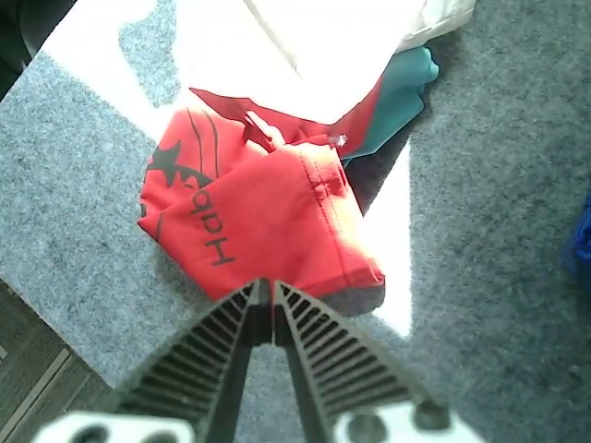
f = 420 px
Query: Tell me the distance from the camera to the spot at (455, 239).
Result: approximately 28.4 cm
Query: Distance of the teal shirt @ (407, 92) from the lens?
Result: approximately 28.1 cm
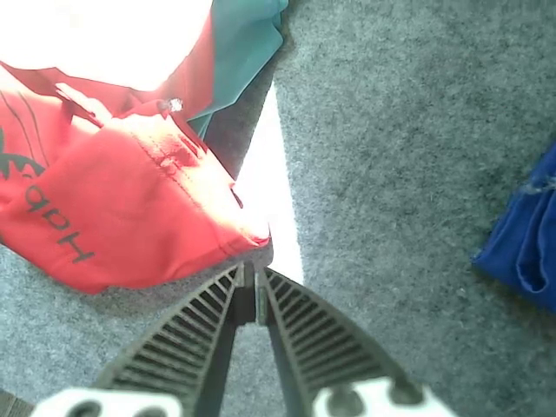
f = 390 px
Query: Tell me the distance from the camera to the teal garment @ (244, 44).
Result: approximately 22.7 cm
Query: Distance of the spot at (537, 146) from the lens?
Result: approximately 24.4 cm
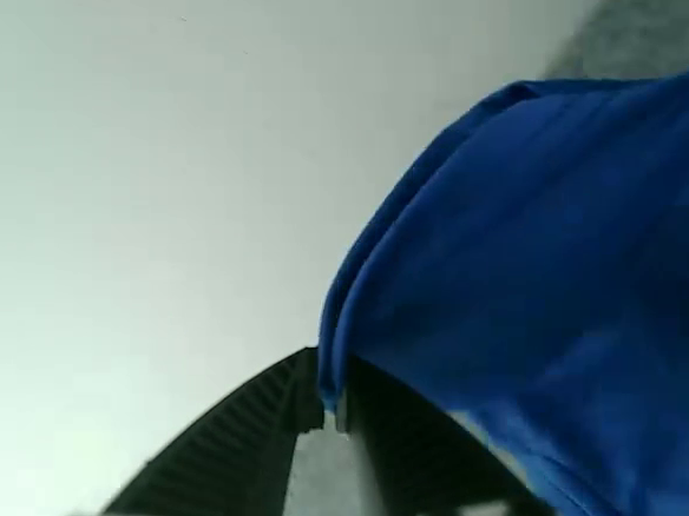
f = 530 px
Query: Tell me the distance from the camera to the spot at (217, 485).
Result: approximately 8.6 cm
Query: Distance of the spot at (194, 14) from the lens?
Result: approximately 25.3 cm
